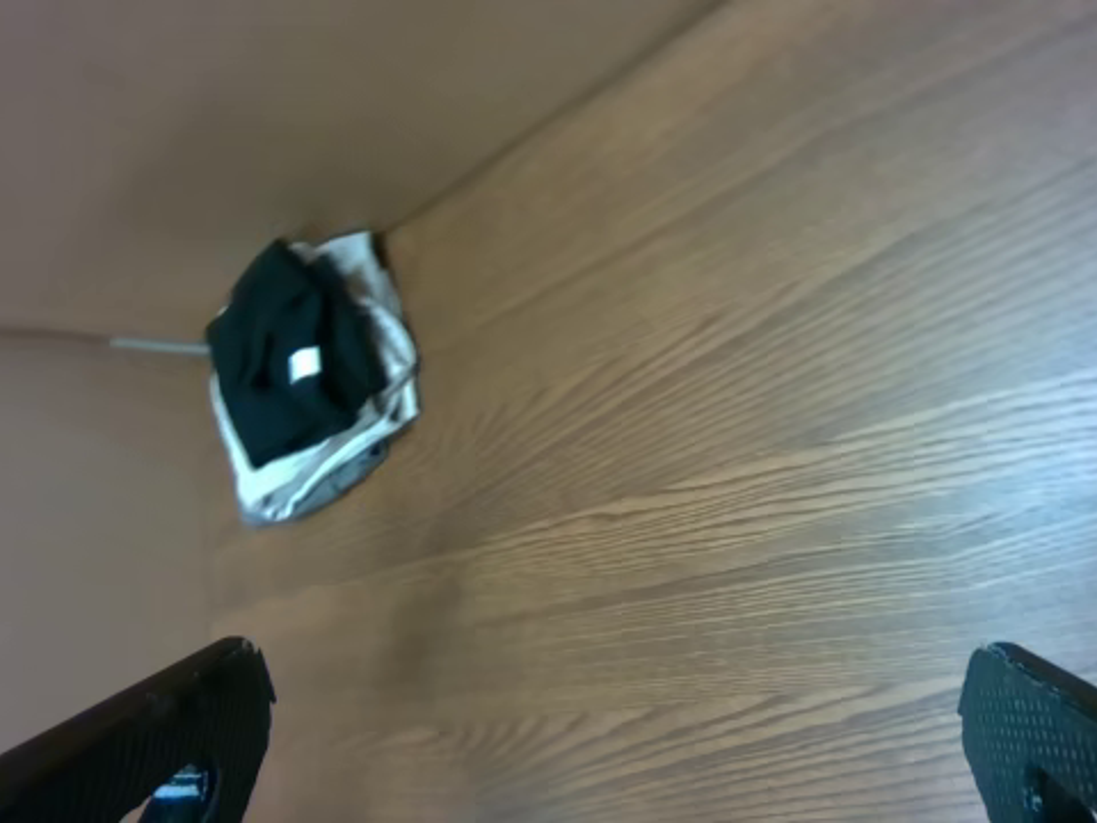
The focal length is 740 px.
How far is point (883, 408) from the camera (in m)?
0.496
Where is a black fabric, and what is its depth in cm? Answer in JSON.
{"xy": [289, 312], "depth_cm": 75.1}
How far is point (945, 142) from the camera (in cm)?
49.0
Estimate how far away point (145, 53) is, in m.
0.545
